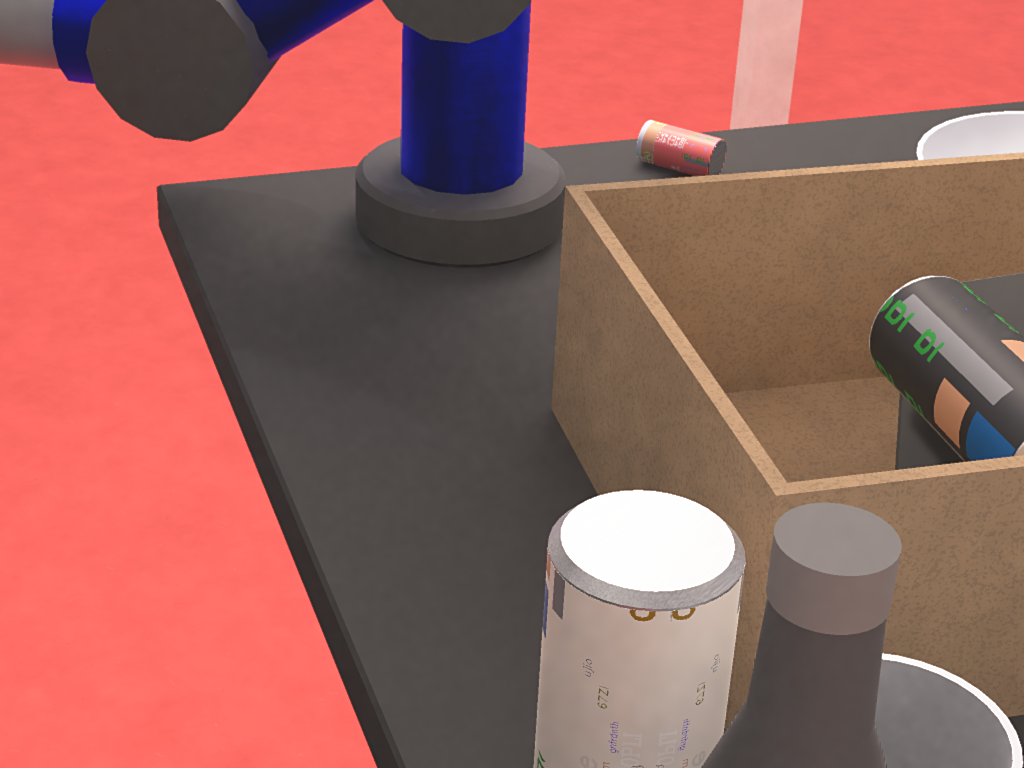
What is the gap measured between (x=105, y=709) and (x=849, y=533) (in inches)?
61.33

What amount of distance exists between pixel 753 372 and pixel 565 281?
120mm

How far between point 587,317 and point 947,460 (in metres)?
0.171

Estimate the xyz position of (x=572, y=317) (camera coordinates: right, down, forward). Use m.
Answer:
(0.028, -0.031, 0.894)

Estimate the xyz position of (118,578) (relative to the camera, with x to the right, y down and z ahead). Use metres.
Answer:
(-0.429, 0.212, 2.094)

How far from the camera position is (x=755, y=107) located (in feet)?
9.137

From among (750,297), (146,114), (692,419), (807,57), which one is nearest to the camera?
(692,419)

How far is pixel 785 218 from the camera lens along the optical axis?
0.916 meters

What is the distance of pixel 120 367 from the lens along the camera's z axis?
2.484m

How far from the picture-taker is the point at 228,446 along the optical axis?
2333 millimetres

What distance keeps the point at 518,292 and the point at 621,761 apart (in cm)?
44.1

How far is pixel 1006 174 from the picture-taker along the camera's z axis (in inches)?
36.90

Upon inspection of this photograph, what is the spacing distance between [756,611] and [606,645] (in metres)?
0.095

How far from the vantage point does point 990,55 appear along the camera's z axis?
3616 mm

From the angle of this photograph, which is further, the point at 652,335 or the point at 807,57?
the point at 807,57

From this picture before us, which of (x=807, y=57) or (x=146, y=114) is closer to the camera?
(x=146, y=114)

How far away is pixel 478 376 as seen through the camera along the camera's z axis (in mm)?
969

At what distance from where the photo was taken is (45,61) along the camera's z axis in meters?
1.075

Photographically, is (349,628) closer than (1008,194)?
Yes

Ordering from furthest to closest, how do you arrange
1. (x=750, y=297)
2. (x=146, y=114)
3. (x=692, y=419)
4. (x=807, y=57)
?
(x=807, y=57) > (x=146, y=114) > (x=750, y=297) > (x=692, y=419)

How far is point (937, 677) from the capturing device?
0.618 meters

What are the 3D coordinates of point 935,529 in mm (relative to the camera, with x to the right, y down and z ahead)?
(154, 53, 697)

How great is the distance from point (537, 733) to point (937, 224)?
1.272 ft
